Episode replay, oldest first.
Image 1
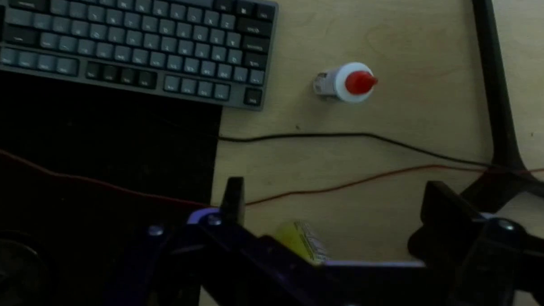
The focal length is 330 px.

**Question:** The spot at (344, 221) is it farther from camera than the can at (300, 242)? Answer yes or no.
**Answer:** yes

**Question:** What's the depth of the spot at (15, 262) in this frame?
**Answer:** about 42.5 cm

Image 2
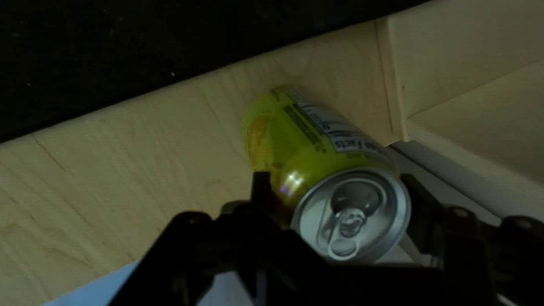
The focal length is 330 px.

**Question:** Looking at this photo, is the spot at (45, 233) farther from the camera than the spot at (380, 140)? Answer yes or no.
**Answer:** no

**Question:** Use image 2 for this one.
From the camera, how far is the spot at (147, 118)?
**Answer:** about 21.9 cm

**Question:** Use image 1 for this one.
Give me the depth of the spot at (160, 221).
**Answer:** about 44.8 cm

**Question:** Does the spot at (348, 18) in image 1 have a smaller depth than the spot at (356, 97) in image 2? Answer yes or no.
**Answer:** no

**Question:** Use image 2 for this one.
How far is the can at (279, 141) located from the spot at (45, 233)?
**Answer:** about 18.6 cm

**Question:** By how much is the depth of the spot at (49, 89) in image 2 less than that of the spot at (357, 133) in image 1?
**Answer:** 25.7 cm

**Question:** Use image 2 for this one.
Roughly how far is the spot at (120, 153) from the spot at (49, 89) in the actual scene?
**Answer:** about 5.6 cm

